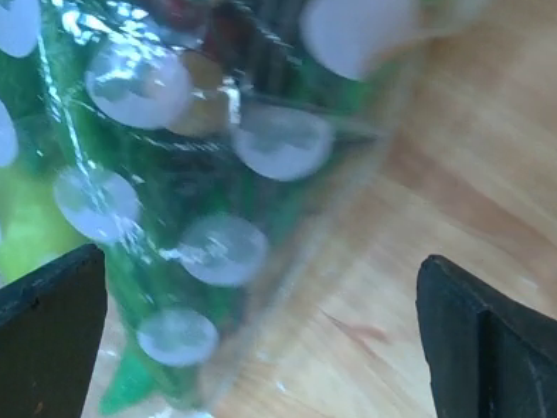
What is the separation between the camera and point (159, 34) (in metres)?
0.141

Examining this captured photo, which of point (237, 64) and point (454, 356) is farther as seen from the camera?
point (237, 64)

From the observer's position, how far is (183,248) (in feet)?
0.593

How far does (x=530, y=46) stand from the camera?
18.7cm

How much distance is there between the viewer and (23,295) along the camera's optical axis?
110 mm

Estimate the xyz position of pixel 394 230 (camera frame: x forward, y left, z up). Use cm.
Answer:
(21.8, -4.2, -0.7)

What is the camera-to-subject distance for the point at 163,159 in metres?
0.163

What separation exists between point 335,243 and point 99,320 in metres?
0.106

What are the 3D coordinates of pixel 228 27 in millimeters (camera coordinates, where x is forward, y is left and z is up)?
(138, 11, 42)

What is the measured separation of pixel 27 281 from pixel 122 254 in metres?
0.063

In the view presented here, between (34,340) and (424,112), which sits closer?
(34,340)

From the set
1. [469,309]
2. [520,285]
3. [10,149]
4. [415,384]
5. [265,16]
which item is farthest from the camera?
[415,384]

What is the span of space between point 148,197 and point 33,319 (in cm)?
6.7

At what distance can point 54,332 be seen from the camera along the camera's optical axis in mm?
117

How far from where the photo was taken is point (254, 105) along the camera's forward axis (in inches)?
6.07

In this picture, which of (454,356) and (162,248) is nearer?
(454,356)

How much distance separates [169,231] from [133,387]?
0.337 ft

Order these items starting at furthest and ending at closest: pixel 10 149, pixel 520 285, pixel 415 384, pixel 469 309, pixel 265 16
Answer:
1. pixel 415 384
2. pixel 520 285
3. pixel 10 149
4. pixel 265 16
5. pixel 469 309

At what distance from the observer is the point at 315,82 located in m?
0.150

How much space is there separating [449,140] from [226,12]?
3.93 inches

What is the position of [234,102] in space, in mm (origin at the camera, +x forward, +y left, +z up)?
(153, 11, 27)

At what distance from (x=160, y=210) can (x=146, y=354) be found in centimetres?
6.3

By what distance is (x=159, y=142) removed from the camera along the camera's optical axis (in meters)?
0.160
